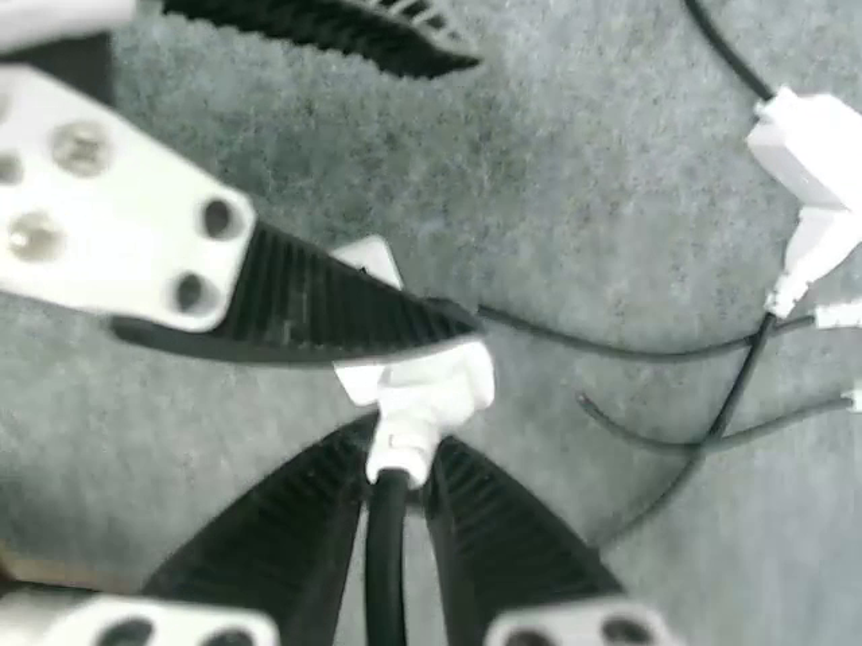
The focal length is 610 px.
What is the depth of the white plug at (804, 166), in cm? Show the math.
Actual span ~ 6.4 cm
Edge pixels: (804, 97), (804, 292)
Apparent span = 292 - 97 = 195 px
Distance = focal length * actual span / apparent span = 610 * 6.4 / 195 = 20.0 cm
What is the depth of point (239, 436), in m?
0.214
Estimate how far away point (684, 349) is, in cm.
22.6
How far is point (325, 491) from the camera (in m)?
0.099
